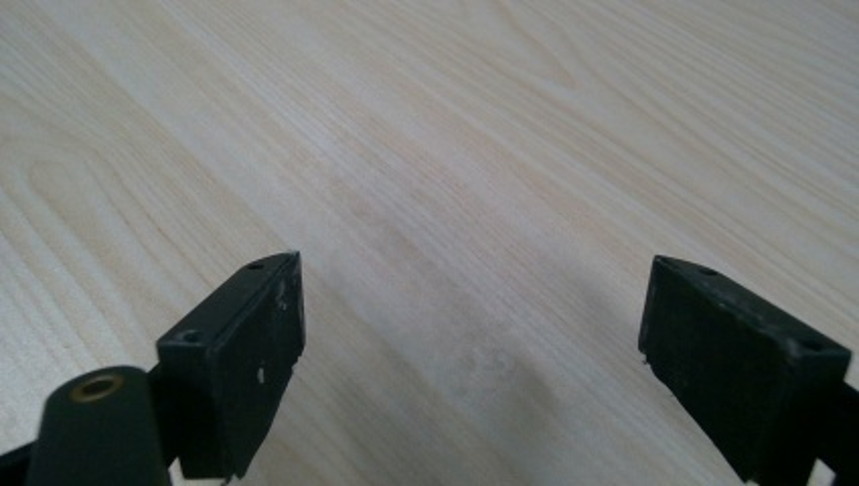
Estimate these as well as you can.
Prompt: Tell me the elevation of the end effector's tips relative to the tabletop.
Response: 2.1 centimeters

